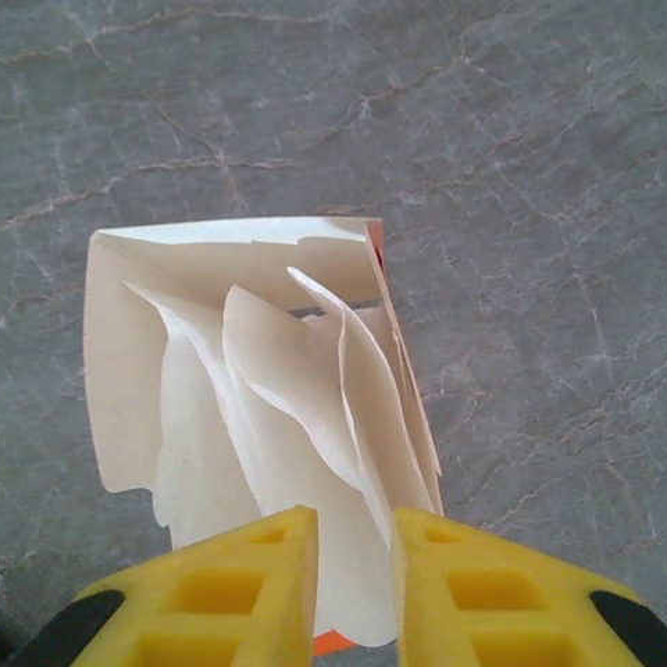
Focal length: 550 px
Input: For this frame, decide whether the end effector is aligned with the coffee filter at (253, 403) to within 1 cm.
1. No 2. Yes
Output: 1
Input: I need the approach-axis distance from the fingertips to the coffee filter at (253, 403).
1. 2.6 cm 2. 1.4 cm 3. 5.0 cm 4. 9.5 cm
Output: 1
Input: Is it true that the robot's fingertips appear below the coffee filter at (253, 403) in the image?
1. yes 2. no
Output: 1
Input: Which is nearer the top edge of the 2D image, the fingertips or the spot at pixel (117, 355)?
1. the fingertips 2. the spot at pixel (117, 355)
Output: 2
